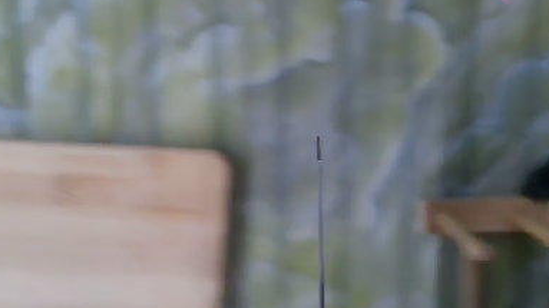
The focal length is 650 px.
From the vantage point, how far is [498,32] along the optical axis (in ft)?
1.304

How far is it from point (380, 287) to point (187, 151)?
15.2cm

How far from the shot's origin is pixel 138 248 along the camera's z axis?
403 mm

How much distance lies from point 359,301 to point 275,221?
0.076 m

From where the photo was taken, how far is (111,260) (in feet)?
1.326

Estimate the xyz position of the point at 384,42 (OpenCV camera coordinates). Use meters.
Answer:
(0.069, -0.070, 0.401)

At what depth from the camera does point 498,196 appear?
40.8 cm

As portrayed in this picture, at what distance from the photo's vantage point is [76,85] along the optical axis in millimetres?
410

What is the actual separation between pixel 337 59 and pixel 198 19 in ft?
0.290

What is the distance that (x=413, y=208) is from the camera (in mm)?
411

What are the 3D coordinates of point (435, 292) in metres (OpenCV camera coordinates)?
(0.105, 0.091, 0.416)

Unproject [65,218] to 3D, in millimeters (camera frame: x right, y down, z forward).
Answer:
(-125, 39, 402)

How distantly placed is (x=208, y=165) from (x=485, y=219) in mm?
175

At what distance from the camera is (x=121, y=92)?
409 mm

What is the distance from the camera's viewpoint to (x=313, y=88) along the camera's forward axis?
0.405m

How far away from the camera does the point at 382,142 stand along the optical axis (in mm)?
407

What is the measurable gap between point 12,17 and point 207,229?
0.564 feet

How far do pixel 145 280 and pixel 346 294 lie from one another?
0.415ft
